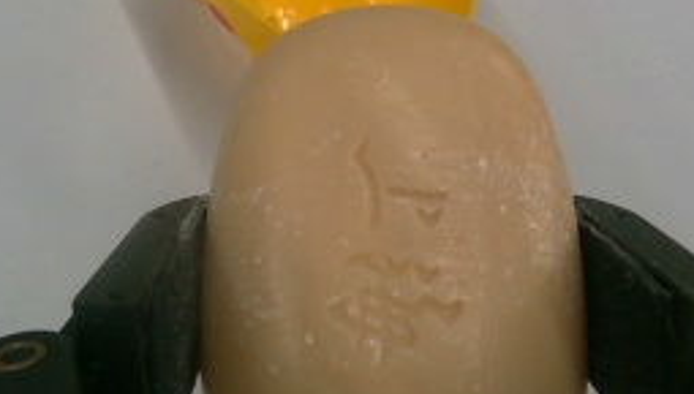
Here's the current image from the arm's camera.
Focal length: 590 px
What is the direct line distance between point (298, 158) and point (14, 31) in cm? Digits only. 16.8
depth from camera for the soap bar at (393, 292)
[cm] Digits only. 7.4
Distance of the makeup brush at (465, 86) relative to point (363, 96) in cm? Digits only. makeup brush not visible
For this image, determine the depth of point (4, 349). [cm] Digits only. 6.4
